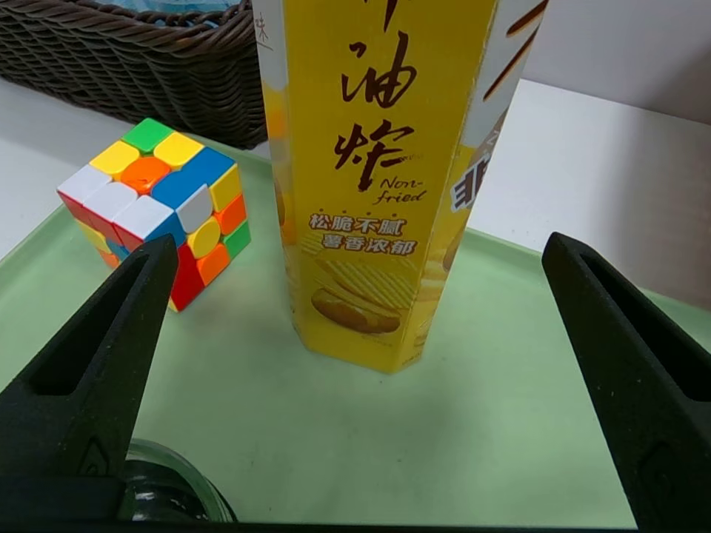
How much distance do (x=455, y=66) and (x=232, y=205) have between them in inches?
5.88

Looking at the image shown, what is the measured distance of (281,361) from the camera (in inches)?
8.40

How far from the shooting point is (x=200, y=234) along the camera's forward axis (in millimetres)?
208

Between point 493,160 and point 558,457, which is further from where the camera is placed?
point 493,160

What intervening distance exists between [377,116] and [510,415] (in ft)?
0.488

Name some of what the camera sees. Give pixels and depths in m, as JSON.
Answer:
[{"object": "puzzle cube", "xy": [158, 200], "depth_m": 0.191}]

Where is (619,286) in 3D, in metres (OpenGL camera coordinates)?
(0.056, -0.004, -0.106)

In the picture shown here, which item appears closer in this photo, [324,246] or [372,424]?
[324,246]

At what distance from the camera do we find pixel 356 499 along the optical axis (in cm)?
18.1

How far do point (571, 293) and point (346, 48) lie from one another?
75 millimetres

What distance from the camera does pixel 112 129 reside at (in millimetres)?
309

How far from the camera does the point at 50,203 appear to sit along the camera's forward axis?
268 millimetres

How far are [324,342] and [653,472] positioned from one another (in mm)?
134

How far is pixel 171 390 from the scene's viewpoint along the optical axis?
0.203 meters

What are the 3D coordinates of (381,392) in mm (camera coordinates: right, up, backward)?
(10, -54, -207)

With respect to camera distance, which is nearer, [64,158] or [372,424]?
[372,424]

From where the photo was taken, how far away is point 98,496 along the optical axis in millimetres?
58

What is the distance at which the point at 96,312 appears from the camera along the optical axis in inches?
3.61
